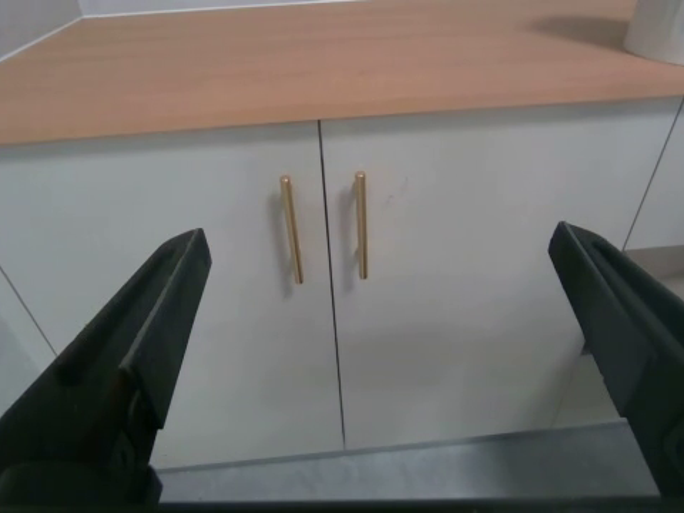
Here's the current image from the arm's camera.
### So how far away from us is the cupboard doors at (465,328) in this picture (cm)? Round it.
72 cm

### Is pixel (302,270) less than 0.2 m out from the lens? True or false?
false

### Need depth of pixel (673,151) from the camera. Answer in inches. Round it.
22 in

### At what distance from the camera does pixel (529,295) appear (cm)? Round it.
69 cm

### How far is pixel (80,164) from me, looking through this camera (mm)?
478 mm

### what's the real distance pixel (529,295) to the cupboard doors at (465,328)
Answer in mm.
108 mm

